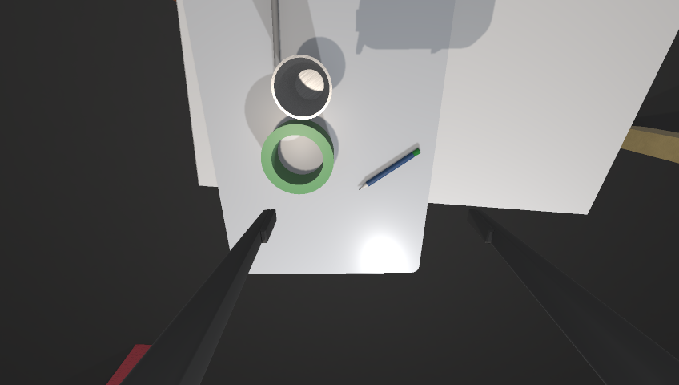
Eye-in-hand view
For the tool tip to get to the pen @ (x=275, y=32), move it 10.2 centimeters left, 10.1 centimeters up and 32.7 centimeters forward.
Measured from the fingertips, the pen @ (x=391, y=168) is 34.6 centimeters away.
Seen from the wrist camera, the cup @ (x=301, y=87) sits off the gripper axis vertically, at 3.1 centimeters up.
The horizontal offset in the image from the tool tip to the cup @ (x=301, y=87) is 7.2 centimeters left.
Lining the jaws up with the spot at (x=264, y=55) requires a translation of 12.2 centimeters left and 7.3 centimeters up.
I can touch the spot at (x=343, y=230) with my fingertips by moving 0.9 centimeters left, 21.6 centimeters down and 33.2 centimeters forward.
